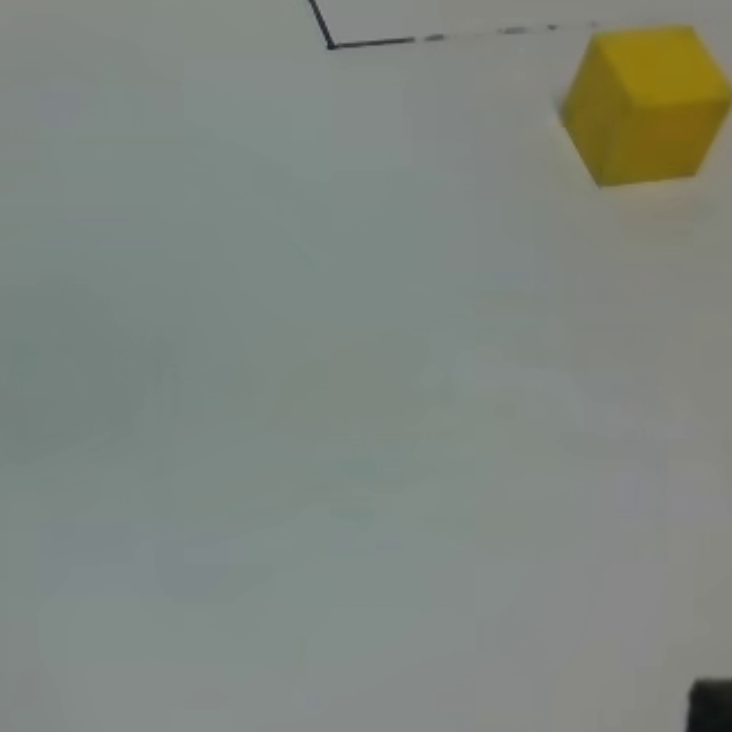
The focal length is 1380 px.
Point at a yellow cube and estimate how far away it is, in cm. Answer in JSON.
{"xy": [651, 98], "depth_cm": 48.0}
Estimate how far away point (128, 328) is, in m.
0.447
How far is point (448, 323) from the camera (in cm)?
45.7
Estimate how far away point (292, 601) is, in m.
0.393
